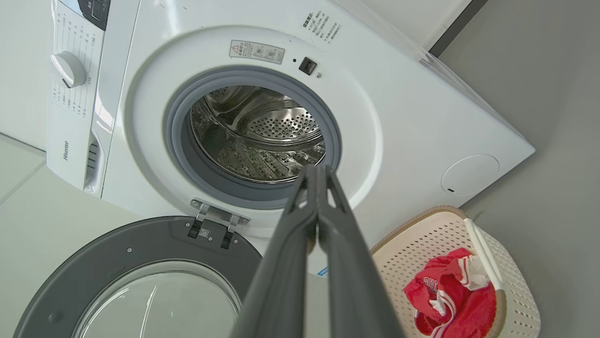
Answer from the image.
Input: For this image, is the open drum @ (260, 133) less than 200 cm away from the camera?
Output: Yes.
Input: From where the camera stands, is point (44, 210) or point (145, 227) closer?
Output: Point (145, 227).
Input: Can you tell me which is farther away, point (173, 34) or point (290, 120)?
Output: Point (290, 120).
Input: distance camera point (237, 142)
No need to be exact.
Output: 91 cm.
